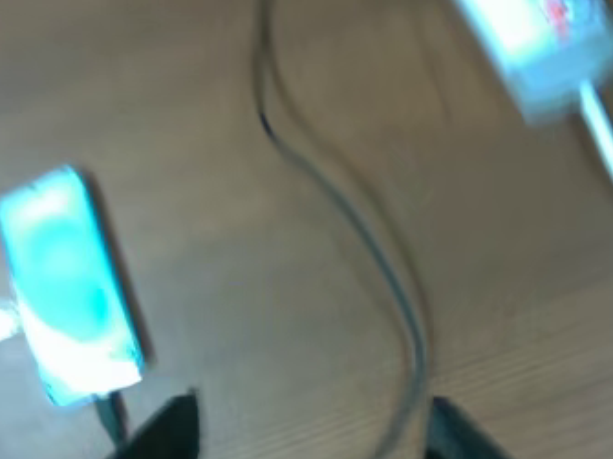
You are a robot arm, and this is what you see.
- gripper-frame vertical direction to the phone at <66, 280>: Down.
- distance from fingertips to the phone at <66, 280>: 34.2 centimetres.
